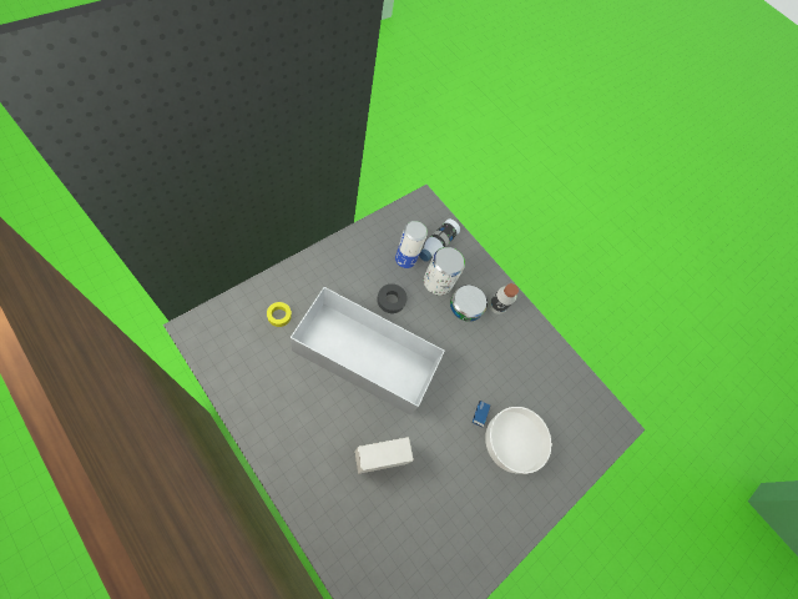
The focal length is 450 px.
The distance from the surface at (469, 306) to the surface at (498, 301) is 6.8 centimetres.
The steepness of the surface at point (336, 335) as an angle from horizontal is 0°.
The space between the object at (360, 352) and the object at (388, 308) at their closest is 5.3 centimetres.
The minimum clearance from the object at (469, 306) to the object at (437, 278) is 1.1 centimetres.
